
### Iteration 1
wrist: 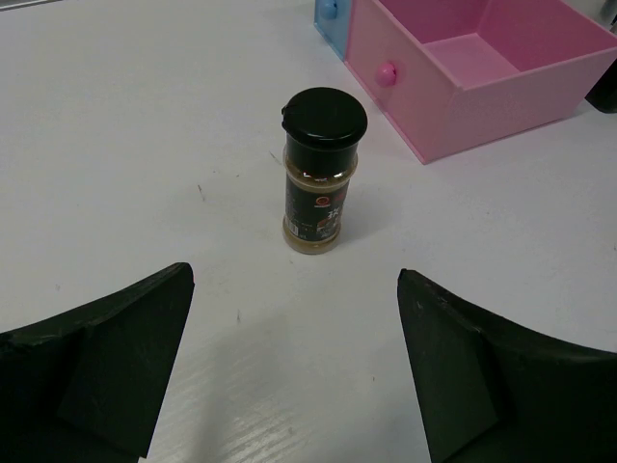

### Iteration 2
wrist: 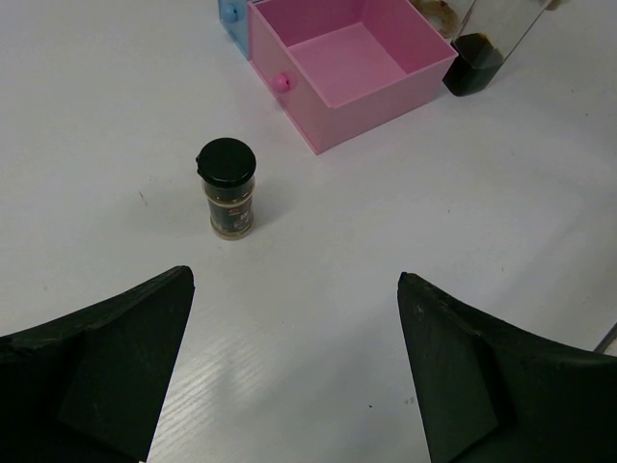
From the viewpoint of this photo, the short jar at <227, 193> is 270 millimetres away.

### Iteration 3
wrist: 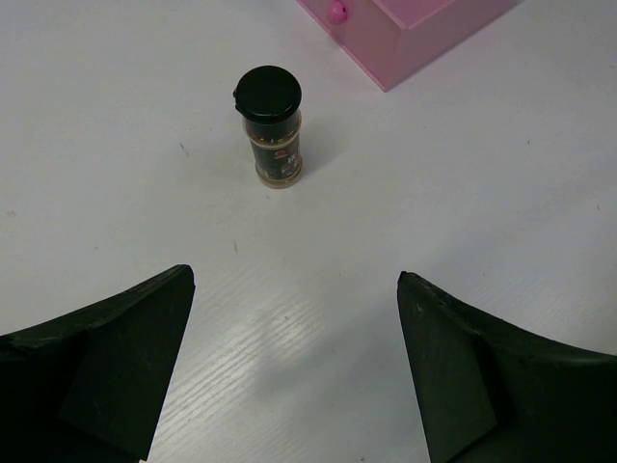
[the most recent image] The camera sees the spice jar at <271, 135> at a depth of 241 millimetres.
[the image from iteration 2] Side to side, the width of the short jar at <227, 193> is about 38 millimetres.
